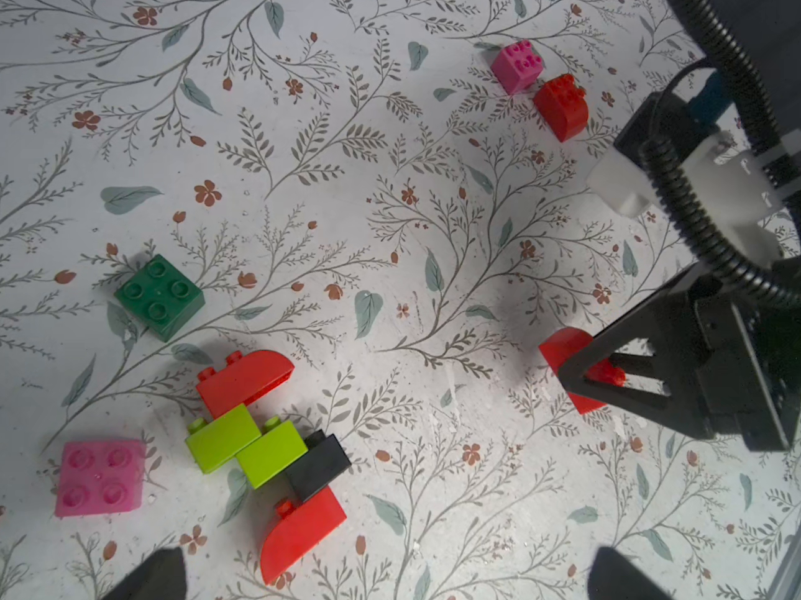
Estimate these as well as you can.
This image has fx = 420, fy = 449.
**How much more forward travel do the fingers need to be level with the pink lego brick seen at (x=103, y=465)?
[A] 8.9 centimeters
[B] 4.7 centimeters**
A

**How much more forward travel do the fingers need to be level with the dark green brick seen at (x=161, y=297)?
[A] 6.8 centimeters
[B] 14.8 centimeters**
B

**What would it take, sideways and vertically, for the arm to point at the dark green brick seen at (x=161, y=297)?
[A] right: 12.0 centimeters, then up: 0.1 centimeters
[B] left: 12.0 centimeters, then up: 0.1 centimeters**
B

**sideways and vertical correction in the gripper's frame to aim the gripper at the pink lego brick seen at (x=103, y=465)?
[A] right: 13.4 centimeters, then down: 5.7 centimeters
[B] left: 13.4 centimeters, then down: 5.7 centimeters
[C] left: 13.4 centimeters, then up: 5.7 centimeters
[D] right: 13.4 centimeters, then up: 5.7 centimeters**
B

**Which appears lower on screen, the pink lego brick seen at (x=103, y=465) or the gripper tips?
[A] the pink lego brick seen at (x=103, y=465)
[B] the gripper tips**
B

